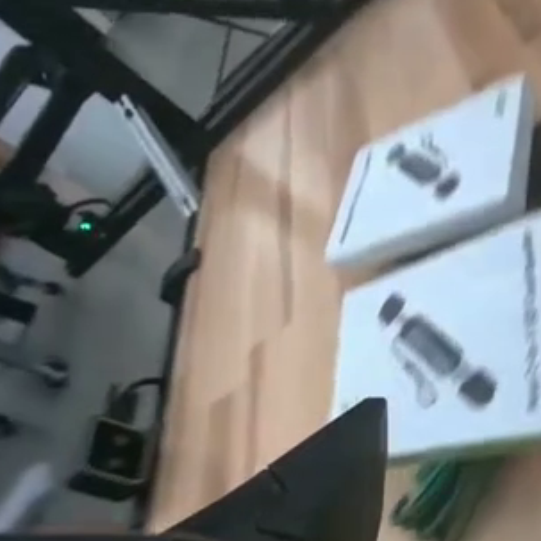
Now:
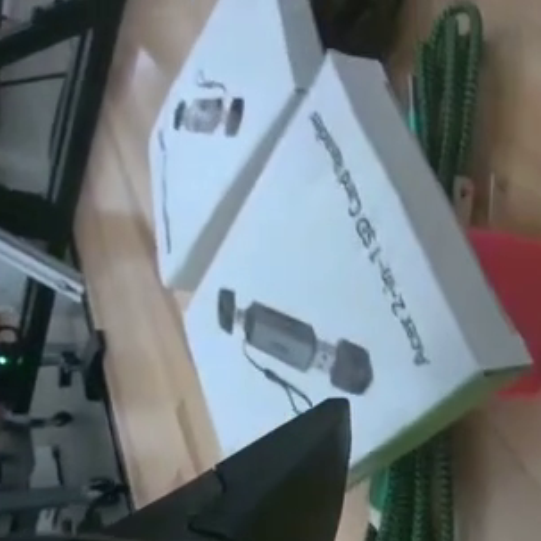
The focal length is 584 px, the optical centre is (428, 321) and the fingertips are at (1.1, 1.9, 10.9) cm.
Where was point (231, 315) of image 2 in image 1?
[394, 313]
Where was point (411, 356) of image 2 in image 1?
[525, 402]
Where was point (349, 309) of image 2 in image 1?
[497, 354]
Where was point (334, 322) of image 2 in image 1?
[480, 357]
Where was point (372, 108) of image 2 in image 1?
out of view
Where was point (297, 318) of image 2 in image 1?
[453, 339]
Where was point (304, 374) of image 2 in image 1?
[440, 378]
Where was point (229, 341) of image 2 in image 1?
[382, 330]
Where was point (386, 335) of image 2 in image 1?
[514, 383]
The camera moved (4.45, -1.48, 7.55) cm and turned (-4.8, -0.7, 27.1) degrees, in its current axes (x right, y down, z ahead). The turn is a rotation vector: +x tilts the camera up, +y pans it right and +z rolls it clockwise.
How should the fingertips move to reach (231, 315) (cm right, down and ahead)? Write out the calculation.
Same point in image 1: (394, 313)
Lens distortion: small
Without the rotation = (394, 313) rotated by (4.8, 0.7, -27.1) degrees = (389, 281)
Shift in x = 389 - 231 = 158 px
Pixels from centre = 389 - 428 = -39 px
Depth = (focal length * move right - pixels from centre * move ahead) / shift = (584 * 4.45 - (-39) * 7.55) / 158 = (2598.8 - (-294.45)) / 158 = 2893.25 / 158 = 18.3 cm
Right of the camera = (x - centre x) * depth / focal length = (231 - 428) * 18.3 / 584 = -6.2 cm
Down from the camera = (y - centre y) * depth / focal length = (315 - 321) * 18.3 / 584 = -0.2 cm
From the fingertips = (right, down, depth) - fingertips = (-6.2, -0.2, 18.3) - (1.1, 1.9, 10.9) = (-7.3, -2.1, 7.4) cm
Between the fingers? no
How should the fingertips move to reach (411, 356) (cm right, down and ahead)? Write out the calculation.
Same point in image 1: (525, 402)
Lens distortion: small
Without the rotation = (525, 402) rotated by (4.8, 0.7, -27.1) degrees = (547, 300)
Shift in x = 547 - 411 = 136 px
Pixels from centre = 547 - 428 = 119 px
Depth = (focal length * move right - pixels from centre * move ahead) / shift = (584 * 4.45 - 119 * 7.55) / 136 = (2598.8 - 898.45) / 136 = 1700.35 / 136 = 12.5 cm
Right of the camera = (x - centre x) * depth / focal length = (411 - 428) * 12.5 / 584 = -0.4 cm
Down from the camera = (y - centre y) * depth / focal length = (356 - 321) * 12.5 / 584 = 0.7 cm
From the fingertips = (right, down, depth) - fingertips = (-0.4, 0.7, 12.5) - (1.1, 1.9, 10.9) = (-1.5, -1.2, 1.6) cm
Between the fingers? no
